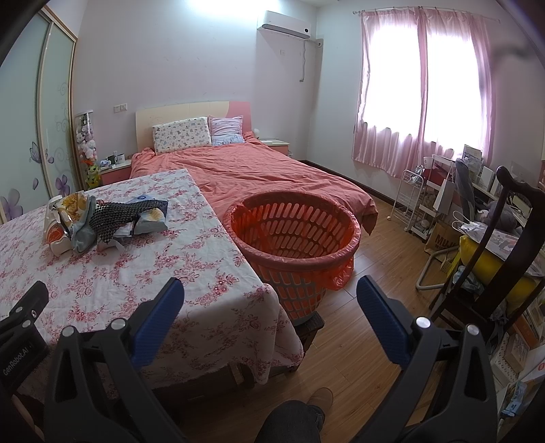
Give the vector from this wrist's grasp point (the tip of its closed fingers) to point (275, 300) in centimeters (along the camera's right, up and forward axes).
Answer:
(0.4, -6.4, 12.9)

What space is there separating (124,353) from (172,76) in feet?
9.282

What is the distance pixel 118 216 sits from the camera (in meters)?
0.288

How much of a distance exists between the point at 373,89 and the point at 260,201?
2585 mm

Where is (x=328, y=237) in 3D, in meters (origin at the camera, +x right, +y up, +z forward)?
(0.146, -0.037, 0.520)

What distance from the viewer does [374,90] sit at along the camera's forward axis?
2024 mm

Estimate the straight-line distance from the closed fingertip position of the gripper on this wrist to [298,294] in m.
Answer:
0.270

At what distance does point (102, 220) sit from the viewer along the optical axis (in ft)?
0.891

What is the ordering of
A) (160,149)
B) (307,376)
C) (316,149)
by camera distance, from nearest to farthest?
(307,376) → (160,149) → (316,149)

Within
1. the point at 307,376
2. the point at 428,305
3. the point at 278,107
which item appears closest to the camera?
the point at 307,376

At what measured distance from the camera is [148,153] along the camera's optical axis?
188.4cm

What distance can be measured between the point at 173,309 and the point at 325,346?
39.39 inches

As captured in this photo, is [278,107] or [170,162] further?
[278,107]

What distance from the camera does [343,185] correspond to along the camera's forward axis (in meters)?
1.305

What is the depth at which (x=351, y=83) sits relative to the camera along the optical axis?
2296mm

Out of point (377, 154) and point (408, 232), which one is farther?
point (377, 154)

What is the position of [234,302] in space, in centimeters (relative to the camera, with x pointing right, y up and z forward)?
(-4.3, -9.4, 23.2)

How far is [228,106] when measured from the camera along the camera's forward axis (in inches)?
93.63

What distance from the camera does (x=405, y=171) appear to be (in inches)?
69.07

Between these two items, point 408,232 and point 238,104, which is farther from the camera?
point 238,104

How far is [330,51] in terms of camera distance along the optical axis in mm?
2347

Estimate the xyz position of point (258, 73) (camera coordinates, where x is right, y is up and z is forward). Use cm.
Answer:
(-18.6, 208.5, 239.1)

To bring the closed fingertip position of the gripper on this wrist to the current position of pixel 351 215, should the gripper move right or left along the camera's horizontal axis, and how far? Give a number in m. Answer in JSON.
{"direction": "right", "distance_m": 0.175}

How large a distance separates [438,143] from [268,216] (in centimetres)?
216.3

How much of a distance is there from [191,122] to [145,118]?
1.906 feet

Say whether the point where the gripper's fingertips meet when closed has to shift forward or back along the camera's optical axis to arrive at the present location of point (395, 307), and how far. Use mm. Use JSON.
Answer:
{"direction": "back", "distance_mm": 53}

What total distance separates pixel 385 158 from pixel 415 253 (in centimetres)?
126.8
